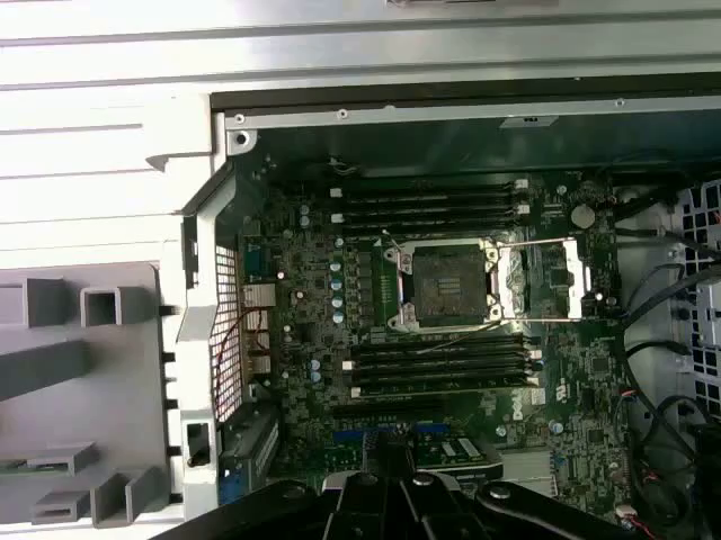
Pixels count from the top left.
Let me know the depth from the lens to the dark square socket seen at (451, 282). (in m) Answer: 0.361
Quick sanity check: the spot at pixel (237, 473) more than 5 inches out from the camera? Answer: yes
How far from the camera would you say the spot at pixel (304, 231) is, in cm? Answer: 36.2
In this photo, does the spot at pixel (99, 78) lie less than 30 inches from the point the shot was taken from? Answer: yes
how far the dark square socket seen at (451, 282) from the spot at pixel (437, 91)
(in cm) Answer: 17.8
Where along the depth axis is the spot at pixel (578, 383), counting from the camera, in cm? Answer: 36.4
